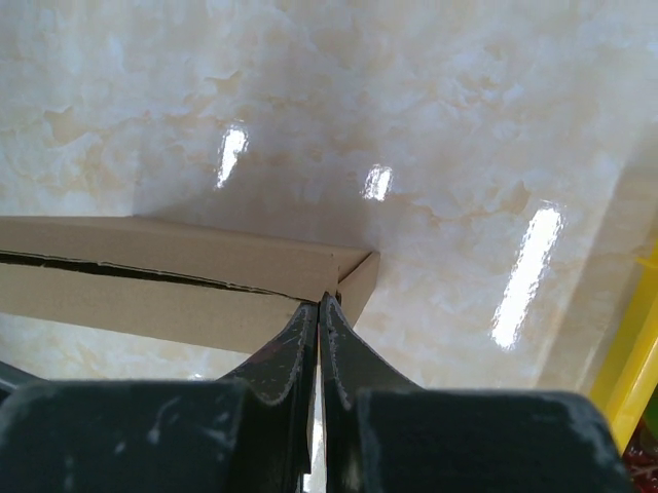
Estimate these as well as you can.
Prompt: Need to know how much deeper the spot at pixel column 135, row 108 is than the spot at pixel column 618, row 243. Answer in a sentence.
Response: The depth of the spot at pixel column 135, row 108 minus the depth of the spot at pixel column 618, row 243 comes out to 0.061m.

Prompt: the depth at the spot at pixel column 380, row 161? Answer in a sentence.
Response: Relative to the camera, the spot at pixel column 380, row 161 sits at a depth of 0.272m.

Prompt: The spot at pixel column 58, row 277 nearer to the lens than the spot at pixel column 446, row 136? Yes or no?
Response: Yes.

